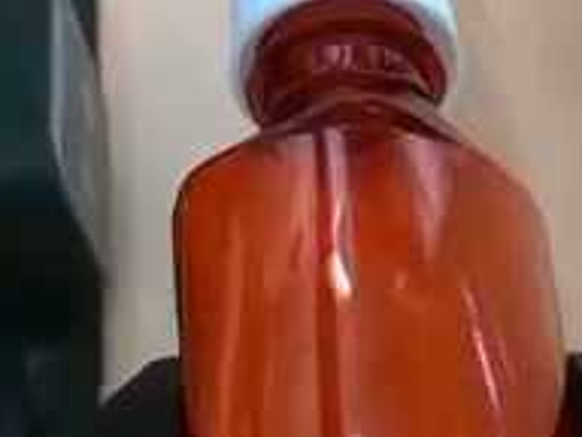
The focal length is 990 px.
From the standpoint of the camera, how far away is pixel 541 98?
241 millimetres

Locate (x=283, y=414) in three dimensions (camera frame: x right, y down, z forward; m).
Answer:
(-0.001, 0.017, 0.085)

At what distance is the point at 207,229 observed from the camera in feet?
0.331

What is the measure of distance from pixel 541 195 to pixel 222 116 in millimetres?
75

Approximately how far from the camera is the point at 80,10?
0.817ft

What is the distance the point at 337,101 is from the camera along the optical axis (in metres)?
0.107

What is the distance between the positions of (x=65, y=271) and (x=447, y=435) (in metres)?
0.114

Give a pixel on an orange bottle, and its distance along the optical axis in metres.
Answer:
(374, 405), 0.085 metres

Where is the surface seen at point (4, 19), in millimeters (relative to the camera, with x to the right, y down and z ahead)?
(-50, -35, 175)

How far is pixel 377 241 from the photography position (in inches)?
3.64

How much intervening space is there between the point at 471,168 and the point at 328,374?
0.027 meters

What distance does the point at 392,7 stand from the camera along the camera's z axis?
11.7 cm

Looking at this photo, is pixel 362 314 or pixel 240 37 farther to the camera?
pixel 240 37

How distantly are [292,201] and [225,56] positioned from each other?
0.153 metres

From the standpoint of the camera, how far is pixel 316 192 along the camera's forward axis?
95 mm

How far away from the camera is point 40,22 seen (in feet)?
0.573
